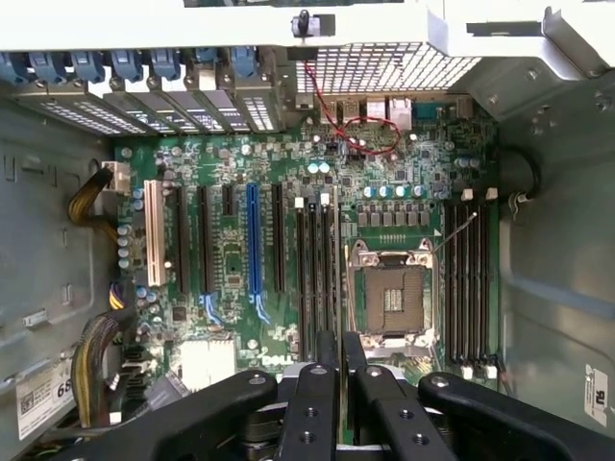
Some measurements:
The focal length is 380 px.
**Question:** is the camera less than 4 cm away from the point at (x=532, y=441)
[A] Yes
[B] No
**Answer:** [B] No

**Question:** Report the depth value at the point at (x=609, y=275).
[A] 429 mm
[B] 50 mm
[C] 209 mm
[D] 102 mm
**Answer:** [C] 209 mm

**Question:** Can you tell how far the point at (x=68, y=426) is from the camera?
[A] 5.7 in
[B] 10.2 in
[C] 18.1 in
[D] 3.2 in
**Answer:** [B] 10.2 in

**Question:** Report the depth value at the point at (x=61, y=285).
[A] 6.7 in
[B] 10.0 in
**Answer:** [B] 10.0 in

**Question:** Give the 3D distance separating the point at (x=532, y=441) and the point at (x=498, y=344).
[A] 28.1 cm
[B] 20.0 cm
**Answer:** [A] 28.1 cm

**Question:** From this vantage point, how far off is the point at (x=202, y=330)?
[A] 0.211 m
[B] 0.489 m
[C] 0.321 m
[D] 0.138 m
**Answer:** [C] 0.321 m

